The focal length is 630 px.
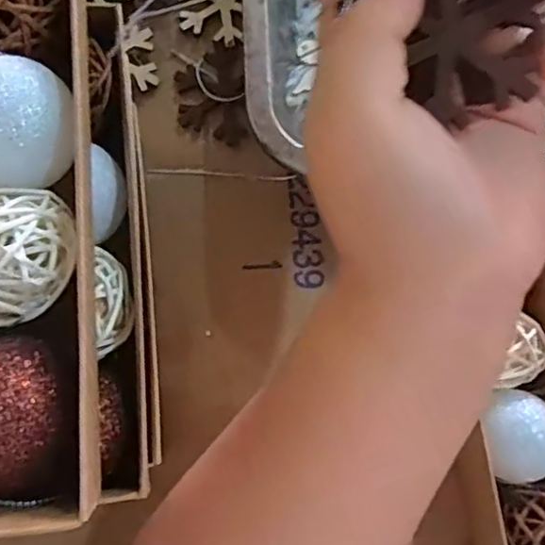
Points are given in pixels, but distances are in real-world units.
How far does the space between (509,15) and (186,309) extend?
19.3 cm

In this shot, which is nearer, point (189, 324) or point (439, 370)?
point (439, 370)

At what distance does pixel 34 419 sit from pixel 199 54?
0.25 metres

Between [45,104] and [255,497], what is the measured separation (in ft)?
0.48

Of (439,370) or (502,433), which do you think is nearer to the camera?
(439,370)

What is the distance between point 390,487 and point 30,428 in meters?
0.12

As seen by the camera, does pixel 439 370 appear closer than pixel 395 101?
No

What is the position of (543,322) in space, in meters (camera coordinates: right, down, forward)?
(0.120, 0.021, 0.294)

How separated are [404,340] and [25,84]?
0.12 metres

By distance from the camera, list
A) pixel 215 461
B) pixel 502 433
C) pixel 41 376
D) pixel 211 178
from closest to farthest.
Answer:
pixel 41 376
pixel 215 461
pixel 502 433
pixel 211 178

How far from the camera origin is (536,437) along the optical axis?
0.28 m

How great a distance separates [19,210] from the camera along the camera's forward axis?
0.517 ft

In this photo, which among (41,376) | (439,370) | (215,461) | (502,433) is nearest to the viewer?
(41,376)

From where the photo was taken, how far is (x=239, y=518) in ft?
0.75

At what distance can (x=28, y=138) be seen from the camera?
0.524 feet

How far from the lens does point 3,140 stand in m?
0.16

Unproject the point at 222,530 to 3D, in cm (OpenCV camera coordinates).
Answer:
(-1.8, 9.1, 23.1)

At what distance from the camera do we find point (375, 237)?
176mm

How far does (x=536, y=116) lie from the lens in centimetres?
20.6

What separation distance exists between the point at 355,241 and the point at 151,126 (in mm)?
186

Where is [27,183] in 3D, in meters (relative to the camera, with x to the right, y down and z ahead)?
(-0.066, -0.024, 0.166)

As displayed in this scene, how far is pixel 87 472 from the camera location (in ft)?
0.47

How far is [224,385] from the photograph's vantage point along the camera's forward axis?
1.002 feet
